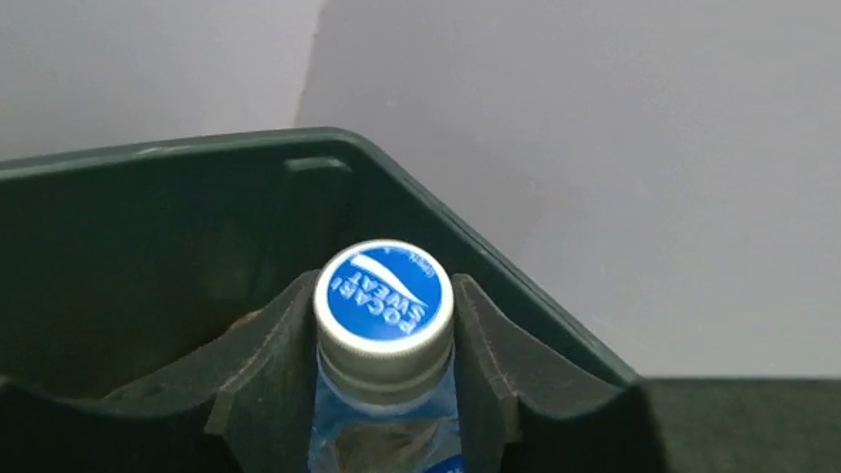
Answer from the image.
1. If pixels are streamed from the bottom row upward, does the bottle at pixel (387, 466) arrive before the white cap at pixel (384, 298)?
yes
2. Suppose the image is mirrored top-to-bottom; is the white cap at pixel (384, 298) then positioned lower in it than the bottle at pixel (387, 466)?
yes
